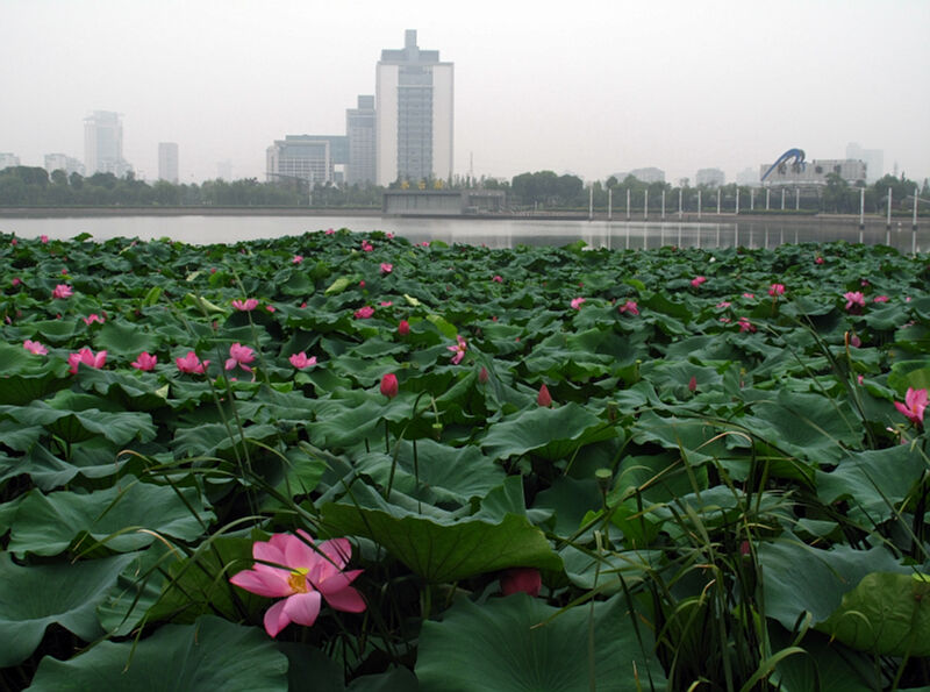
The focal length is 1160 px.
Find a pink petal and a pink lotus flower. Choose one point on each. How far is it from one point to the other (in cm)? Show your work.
Pink petal: at (263, 583), depth ≈ 185.7 cm
Pink lotus flower: at (300, 578), depth ≈ 189.2 cm
Gap in the image plane ≈ 5.4 cm
Depth gap = 189.2 - 185.7 = 3.5 cm
Distance = √(gap in the image plane² + depth gap²) = √(5.4² + 3.5²) = 6.4 cm
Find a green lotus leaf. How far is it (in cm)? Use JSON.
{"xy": [107, 519], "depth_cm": 236.4}
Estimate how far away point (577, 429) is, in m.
2.794
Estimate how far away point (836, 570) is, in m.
2.080
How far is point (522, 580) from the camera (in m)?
2.016
